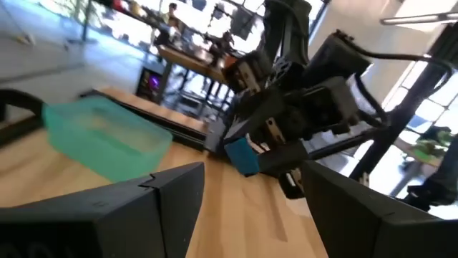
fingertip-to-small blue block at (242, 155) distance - 3.8 in
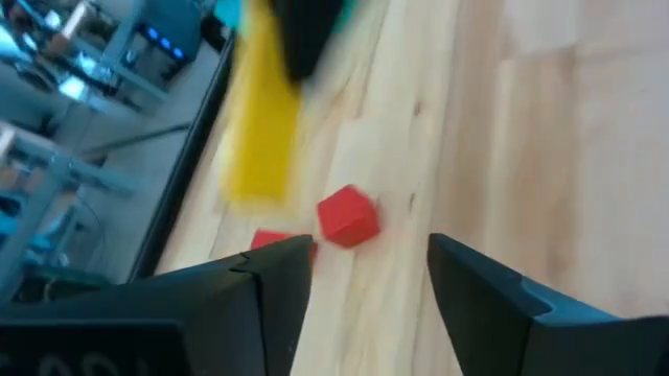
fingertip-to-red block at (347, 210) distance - 4.5 in
